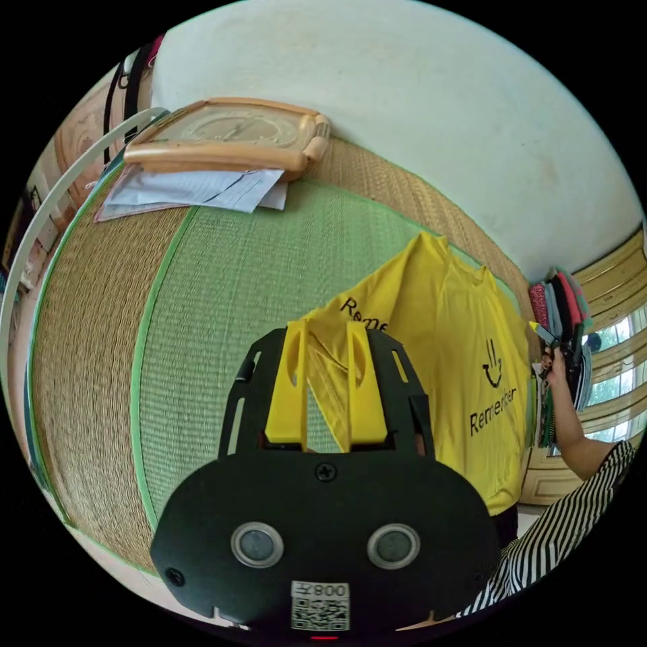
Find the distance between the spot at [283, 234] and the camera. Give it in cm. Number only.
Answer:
17.7
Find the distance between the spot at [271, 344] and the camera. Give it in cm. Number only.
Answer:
9.9
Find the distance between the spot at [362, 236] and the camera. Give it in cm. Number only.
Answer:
21.4
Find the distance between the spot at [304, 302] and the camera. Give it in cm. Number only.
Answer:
16.8
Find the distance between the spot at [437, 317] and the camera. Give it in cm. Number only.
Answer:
22.2
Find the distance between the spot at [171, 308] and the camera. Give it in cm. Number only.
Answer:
12.5
